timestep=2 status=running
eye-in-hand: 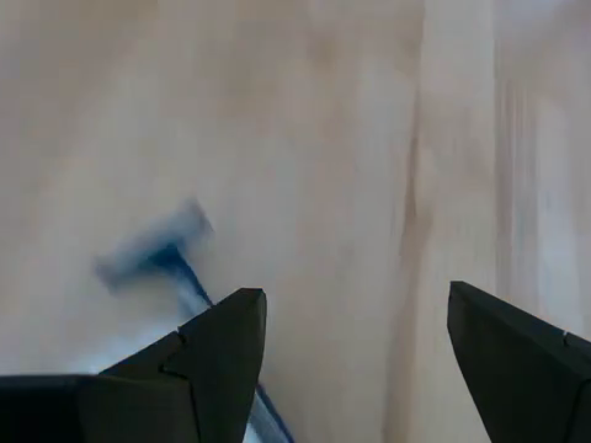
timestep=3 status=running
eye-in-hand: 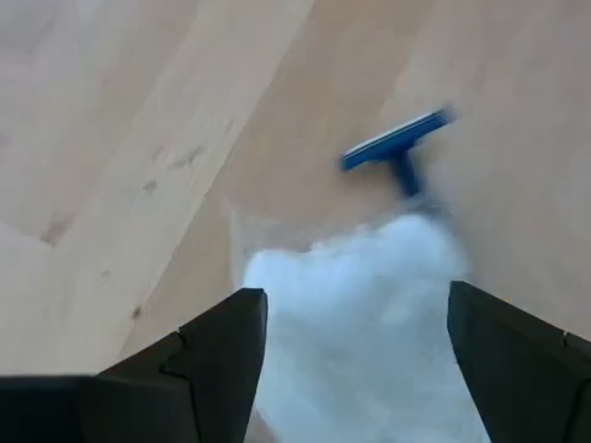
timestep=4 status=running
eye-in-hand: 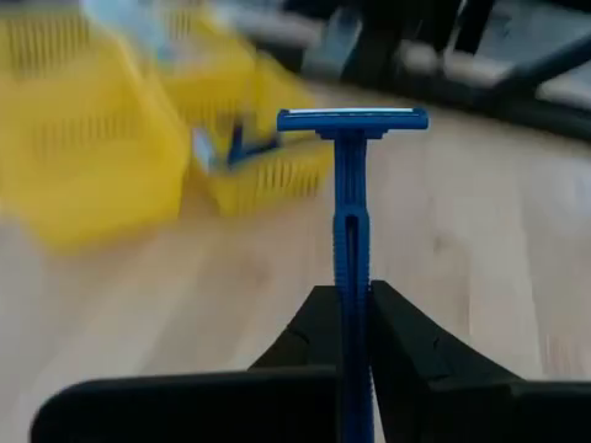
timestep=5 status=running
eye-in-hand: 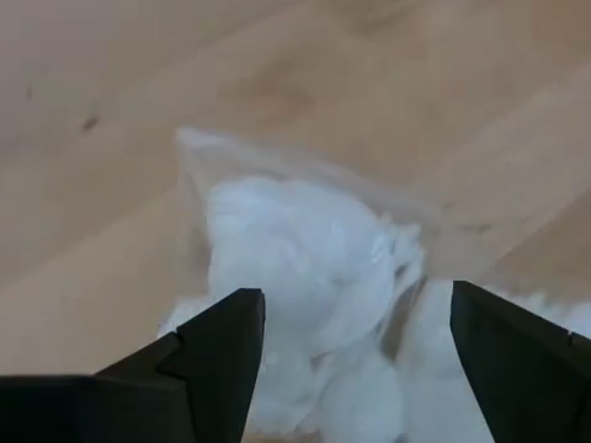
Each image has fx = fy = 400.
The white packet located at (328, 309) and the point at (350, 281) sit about 1.2 cm from each other.
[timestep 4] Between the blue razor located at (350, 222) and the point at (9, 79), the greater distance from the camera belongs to the point at (9, 79).
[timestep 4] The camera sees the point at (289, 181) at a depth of 30.8 cm.
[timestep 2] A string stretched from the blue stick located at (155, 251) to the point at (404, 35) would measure 17.8 cm.
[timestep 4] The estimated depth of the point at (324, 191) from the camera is 34.5 cm.
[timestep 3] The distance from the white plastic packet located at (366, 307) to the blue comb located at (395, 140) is 5.9 cm.
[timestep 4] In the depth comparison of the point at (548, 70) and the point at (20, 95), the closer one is the point at (20, 95).
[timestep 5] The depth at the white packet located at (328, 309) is 12.7 cm.
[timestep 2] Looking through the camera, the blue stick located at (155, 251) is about 15.0 cm away.
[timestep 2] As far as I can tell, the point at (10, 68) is 16.8 cm from the camera.
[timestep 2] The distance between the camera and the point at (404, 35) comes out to 22.3 cm.
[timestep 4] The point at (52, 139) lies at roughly 35.3 cm from the camera.
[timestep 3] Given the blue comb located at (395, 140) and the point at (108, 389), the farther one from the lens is the blue comb located at (395, 140).
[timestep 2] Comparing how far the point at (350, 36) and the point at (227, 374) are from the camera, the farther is the point at (350, 36).
